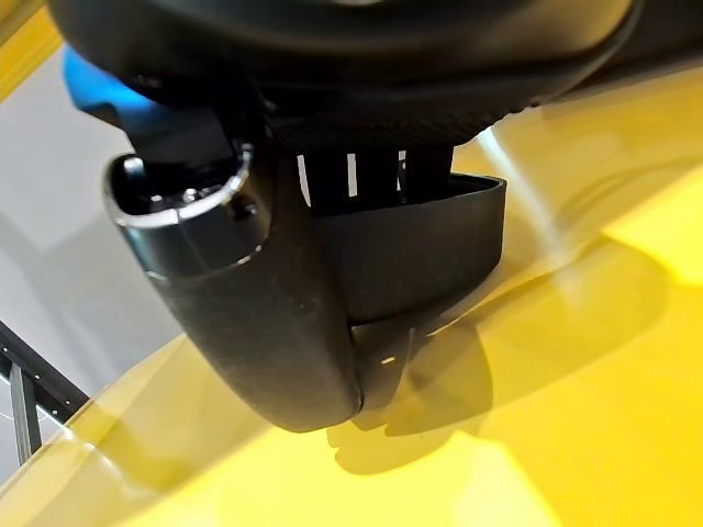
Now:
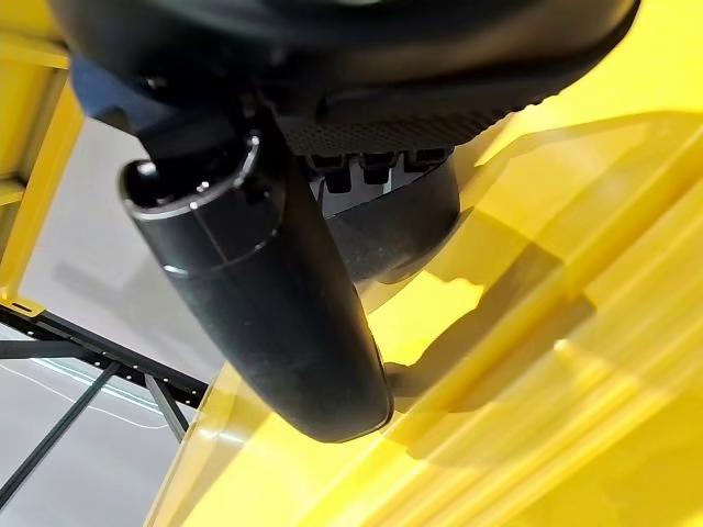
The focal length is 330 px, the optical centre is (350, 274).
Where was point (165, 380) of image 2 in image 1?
[35, 377]
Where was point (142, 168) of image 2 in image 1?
on the gripper
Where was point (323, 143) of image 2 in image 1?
on the gripper
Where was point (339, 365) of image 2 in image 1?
on the gripper
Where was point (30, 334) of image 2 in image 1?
out of view
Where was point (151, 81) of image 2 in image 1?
on the gripper
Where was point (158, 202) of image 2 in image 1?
on the gripper
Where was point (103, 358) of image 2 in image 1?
out of view
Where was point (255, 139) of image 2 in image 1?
on the gripper
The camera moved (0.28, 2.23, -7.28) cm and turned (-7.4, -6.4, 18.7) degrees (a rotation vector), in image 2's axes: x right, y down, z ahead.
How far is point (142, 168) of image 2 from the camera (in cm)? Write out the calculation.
Match in image 1: it moves with the camera, so can't triangulate
Estimated depth ≈ 4.9 cm
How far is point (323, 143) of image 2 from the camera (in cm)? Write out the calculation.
Match in image 1: it moves with the camera, so can't triangulate
Estimated depth ≈ 5.9 cm
